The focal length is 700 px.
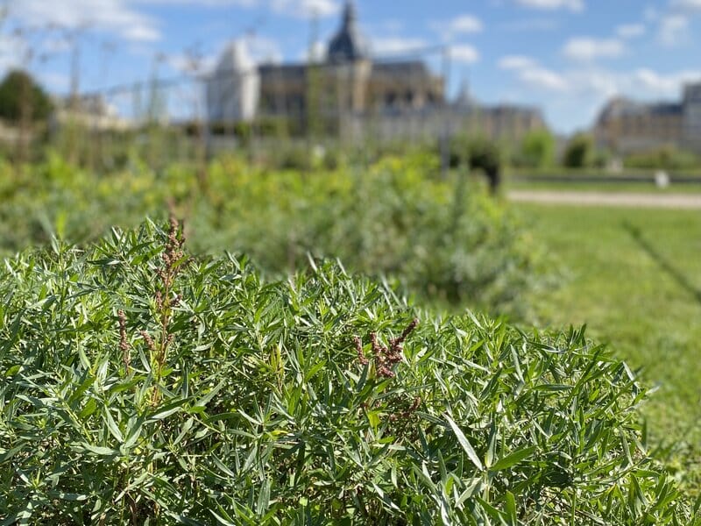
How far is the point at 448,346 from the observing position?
1476mm

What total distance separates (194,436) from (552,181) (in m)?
28.3

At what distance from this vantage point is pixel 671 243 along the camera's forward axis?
9961 mm

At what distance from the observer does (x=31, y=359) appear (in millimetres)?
1315

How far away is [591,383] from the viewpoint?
1403mm

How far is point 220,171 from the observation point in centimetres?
832

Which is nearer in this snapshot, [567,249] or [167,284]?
[167,284]

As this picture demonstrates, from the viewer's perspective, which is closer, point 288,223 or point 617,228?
point 288,223

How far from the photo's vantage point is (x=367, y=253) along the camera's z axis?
5.37m

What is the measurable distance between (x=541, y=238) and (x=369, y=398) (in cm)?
822

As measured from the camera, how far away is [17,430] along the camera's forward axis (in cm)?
133

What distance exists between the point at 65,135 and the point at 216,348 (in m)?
12.1

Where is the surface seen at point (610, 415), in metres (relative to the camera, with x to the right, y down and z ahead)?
(0.51, 0.30, 1.39)

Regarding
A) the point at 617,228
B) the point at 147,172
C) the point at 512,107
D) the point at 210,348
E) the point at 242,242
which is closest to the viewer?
the point at 210,348

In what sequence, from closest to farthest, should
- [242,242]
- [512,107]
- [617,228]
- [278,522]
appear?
[278,522]
[242,242]
[617,228]
[512,107]

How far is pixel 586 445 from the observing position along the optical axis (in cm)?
124

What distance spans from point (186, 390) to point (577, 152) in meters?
46.4

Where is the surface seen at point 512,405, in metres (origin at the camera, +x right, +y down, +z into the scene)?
(0.29, 0.26, 1.27)

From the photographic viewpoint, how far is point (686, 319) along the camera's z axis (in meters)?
5.66

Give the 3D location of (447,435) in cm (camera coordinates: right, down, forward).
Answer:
(18, 31, 128)

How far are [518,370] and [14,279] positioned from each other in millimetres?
1087

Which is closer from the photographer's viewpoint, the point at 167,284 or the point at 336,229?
the point at 167,284

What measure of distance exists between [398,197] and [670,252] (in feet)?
15.9
